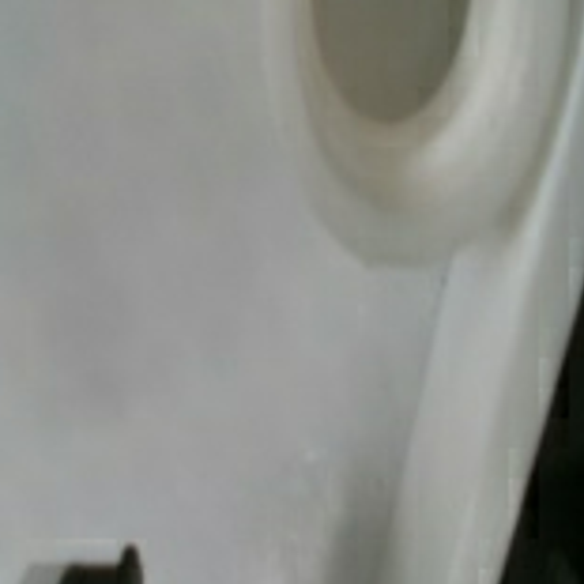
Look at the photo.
Can you tell if the spot at (352, 457) is more than 8 inches away from the camera?
(a) No (b) Yes
(a) No

Between the spot at (416, 216) and the spot at (352, 457), how far is it?
(a) 0.8 inches (b) 1.5 inches (c) 2.8 inches (d) 5.1 inches
(b) 1.5 inches

Straight-line distance, the spot at (28, 107) to the spot at (393, 129)?
(a) 0.6 inches (b) 1.2 inches (c) 4.4 inches (d) 2.3 inches
(d) 2.3 inches

In this image, is the spot at (28, 107) over 2 inches away from the camera?
(a) Yes (b) No
(a) Yes

How far does the spot at (99, 107) sit from the spot at (103, 469)?
(a) 6.1 inches (b) 3.8 inches (c) 1.5 inches (d) 2.4 inches
(c) 1.5 inches

What's the depth of the spot at (99, 107) in this frame?
(a) 2.5 inches (b) 3.8 inches
(b) 3.8 inches

In this picture, how far from the camera is the spot at (416, 216)?
(a) 6.2 inches (b) 3.0 inches (c) 12.5 inches
(b) 3.0 inches

Estimate the camera's range to the spot at (103, 469).
(a) 4.3 inches (b) 1.9 inches (c) 2.9 inches (d) 1.3 inches
(a) 4.3 inches

